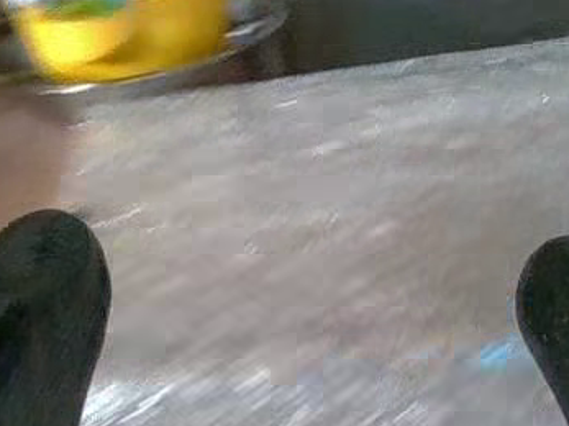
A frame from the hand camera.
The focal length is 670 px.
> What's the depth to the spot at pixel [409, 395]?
Approximately 16.2 centimeters.
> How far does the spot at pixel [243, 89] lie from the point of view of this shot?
Approximately 30.7 centimeters.
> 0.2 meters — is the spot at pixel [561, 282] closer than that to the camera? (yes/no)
Yes.
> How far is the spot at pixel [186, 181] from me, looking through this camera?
Approximately 24.0 centimeters.
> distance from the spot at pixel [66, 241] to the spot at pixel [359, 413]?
Approximately 9.7 centimeters.
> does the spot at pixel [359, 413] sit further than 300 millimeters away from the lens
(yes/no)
No.
